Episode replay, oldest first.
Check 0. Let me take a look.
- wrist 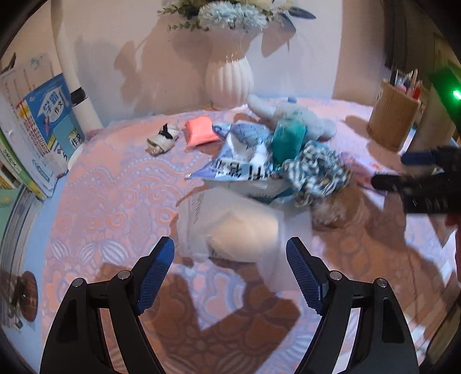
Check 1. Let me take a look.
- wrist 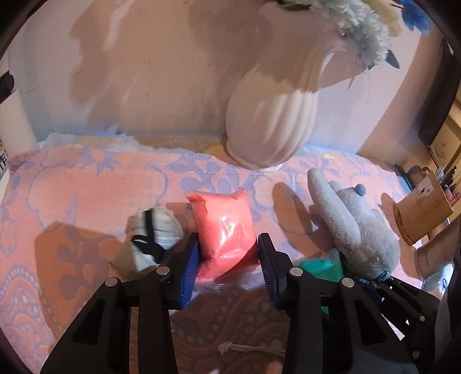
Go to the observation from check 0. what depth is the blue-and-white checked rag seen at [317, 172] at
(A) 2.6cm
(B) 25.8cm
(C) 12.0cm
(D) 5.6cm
C
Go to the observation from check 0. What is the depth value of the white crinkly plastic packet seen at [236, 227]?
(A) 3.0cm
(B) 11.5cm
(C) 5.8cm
B
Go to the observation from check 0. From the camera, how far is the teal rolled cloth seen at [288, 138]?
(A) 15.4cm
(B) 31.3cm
A
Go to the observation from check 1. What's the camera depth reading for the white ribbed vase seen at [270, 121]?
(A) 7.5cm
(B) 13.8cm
B
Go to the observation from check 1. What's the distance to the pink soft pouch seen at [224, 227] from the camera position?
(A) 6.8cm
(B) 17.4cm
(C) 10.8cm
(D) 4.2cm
C
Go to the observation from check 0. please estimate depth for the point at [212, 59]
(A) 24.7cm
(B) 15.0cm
A
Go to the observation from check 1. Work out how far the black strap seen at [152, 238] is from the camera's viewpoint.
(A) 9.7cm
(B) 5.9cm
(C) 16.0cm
A
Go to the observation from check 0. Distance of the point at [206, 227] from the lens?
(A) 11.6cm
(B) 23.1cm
A
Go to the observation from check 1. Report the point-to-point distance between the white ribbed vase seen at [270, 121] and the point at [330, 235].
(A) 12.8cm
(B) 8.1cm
A
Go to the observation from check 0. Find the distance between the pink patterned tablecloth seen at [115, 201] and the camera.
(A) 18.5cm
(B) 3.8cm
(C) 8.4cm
A
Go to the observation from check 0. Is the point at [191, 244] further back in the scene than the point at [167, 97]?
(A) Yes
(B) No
B
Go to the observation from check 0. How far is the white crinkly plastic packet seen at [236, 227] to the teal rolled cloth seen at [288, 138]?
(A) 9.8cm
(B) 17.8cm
A
